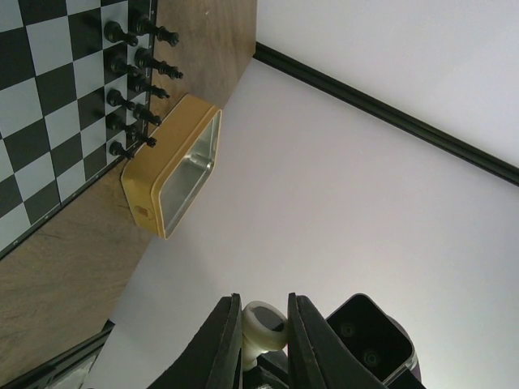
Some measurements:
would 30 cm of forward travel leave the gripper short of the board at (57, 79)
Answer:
No
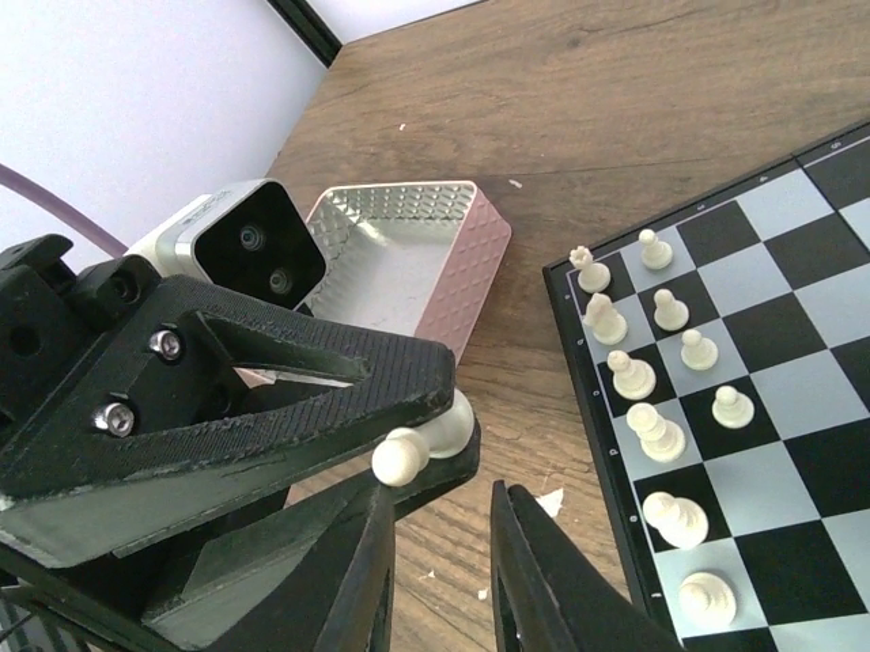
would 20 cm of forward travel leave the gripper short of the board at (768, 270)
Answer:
No
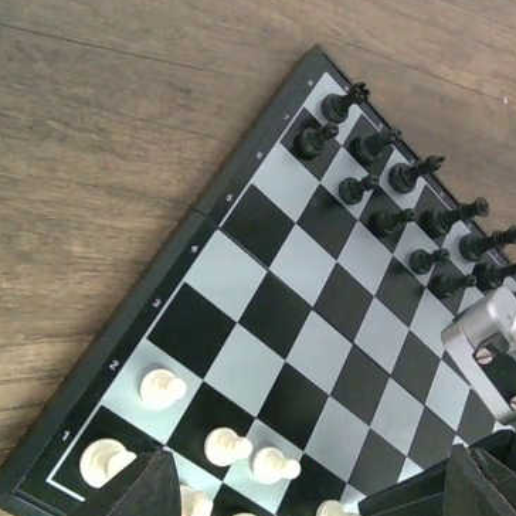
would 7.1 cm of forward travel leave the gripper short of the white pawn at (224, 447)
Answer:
Yes
